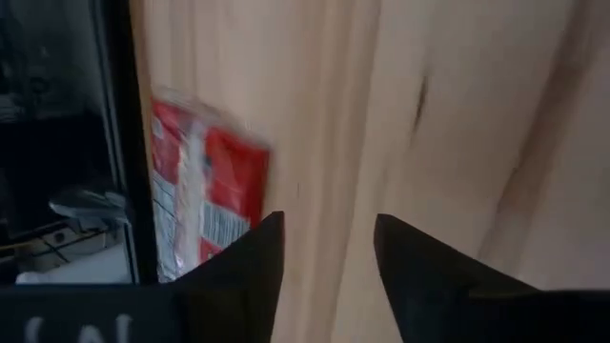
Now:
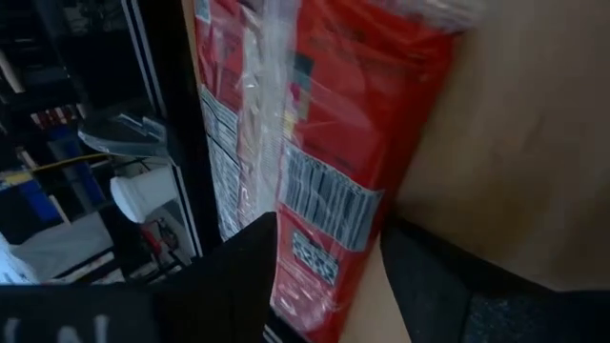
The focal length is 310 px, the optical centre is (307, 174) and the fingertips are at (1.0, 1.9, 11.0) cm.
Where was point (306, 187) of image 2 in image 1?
[213, 223]
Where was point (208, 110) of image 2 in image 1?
[156, 185]
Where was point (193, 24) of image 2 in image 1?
[150, 136]
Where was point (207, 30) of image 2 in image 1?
[160, 141]
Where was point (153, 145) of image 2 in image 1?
[114, 209]
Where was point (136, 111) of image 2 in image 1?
[99, 189]
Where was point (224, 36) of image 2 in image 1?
[169, 145]
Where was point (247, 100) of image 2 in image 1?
[181, 178]
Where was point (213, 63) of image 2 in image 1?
[162, 159]
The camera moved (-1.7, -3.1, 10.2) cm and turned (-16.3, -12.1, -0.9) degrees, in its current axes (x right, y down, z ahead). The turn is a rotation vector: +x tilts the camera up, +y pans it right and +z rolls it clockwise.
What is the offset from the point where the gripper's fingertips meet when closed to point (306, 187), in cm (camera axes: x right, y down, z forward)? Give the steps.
In image 1: (213, 223)
Lens distortion: small
Corrected for the turn = (213, 223) rotated by (16.3, 12.1, 0.9) degrees = (282, 133)
Shift in y = 133 - 187 = -54 px
Pixels from centre = 133 - 174 = -41 px
Depth = (focal length * move down - pixels from centre * move ahead) / shift = (310 * (-3.1) - (-41) * 10.2) / (-54) = (-961 - (-418.2)) / (-54) = -542.8 / (-54) = 10.1 cm
Right of the camera = (x - centre x) * depth / focal length = (306 - 307) * 10.1 / 310 = 0.0 cm
Down from the camera = (y - centre y) * depth / focal length = (187 - 174) * 10.1 / 310 = 0.4 cm
From the fingertips = (right, down, depth) - fingertips = (0.0, 0.4, 10.1) - (1.0, 1.9, 11.0) = (-1.0, -1.5, -0.9) cm
Would the fingertips close on that exact spot? maybe
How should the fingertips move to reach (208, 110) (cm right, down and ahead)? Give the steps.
In image 1: (156, 185)
Lens distortion: small
Corrected for the turn = (156, 185) rotated by (16.3, 12.1, 0.9) degrees = (228, 96)
Shift in x = 228 - 208 = 20 px
Pixels from centre = 228 - 307 = -79 px
Depth = (focal length * move right - pixels from centre * move ahead) / shift = (310 * (-1.7) - (-79) * 10.2) / 20 = (-527 - (-805.8)) / 20 = 278.8 / 20 = 13.9 cm
Right of the camera = (x - centre x) * depth / focal length = (208 - 307) * 13.9 / 310 = -4.4 cm
Down from the camera = (y - centre y) * depth / focal length = (110 - 174) * 13.9 / 310 = -2.9 cm
From the fingertips = (right, down, depth) - fingertips = (-4.4, -2.9, 13.9) - (1.0, 1.9, 11.0) = (-5.4, -4.8, 2.9) cm
Would the fingertips close on that exact spot? no
